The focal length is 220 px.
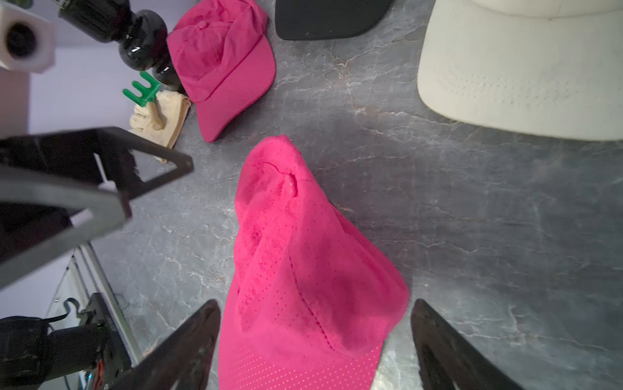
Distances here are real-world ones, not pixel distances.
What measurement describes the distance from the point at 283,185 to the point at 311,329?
8.2 cm

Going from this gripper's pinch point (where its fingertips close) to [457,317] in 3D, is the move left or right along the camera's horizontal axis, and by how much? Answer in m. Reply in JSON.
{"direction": "right", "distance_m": 0.103}

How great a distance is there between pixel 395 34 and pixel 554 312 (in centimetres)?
25.9

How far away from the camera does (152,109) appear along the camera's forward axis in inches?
18.65

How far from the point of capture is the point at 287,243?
12.9 cm

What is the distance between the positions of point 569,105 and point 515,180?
51 mm

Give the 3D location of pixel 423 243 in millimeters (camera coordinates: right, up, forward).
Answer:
(90, -41, 179)

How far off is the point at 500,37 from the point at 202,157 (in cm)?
39.4

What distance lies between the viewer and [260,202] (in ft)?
0.531

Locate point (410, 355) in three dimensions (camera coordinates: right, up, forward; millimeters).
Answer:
(74, -117, 165)

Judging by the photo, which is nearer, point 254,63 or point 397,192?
point 397,192

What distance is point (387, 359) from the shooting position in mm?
172

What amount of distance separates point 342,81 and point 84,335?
538mm

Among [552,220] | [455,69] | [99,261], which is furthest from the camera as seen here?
[99,261]

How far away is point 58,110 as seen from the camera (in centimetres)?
47.9

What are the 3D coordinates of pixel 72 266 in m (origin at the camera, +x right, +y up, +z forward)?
(-0.590, -0.175, 0.535)

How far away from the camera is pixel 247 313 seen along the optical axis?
136 millimetres

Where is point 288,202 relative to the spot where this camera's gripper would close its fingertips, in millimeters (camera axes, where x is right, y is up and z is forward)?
(-17, 43, 48)

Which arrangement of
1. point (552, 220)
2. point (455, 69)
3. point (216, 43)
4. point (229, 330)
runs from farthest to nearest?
point (216, 43) > point (229, 330) > point (455, 69) > point (552, 220)

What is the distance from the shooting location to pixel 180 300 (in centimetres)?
30.9

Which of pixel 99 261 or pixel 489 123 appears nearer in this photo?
pixel 489 123

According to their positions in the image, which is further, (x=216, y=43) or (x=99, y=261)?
(x=99, y=261)

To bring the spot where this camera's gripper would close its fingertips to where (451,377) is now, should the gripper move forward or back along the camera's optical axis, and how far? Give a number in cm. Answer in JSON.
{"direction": "back", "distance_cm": 2.0}

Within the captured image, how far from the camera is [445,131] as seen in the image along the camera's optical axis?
19.1cm

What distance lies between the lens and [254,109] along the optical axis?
13.18 inches

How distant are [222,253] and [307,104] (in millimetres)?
214

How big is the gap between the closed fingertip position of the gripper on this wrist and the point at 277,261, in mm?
42
